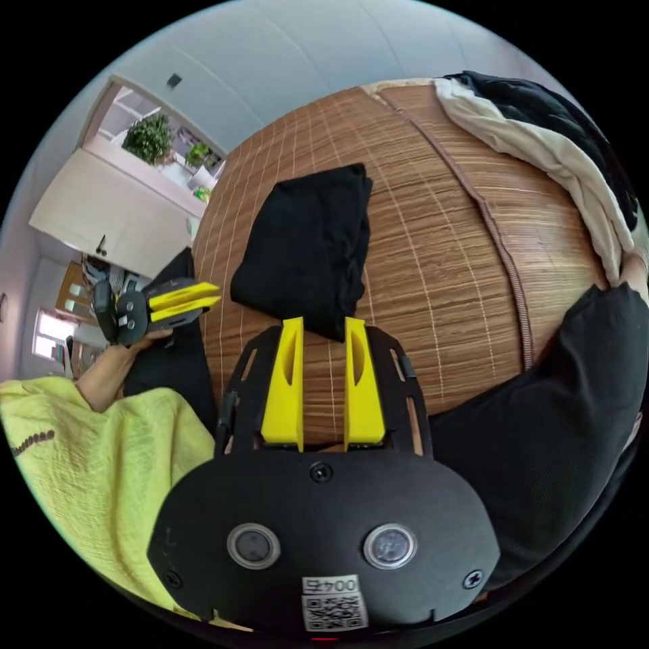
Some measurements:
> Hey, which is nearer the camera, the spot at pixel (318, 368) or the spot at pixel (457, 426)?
spot at pixel (457, 426)
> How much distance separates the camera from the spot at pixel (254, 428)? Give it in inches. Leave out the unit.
2.4
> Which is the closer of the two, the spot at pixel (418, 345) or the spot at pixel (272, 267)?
spot at pixel (418, 345)
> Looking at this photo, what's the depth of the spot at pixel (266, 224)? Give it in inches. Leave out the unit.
13.6
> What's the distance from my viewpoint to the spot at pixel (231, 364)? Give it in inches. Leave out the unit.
13.4
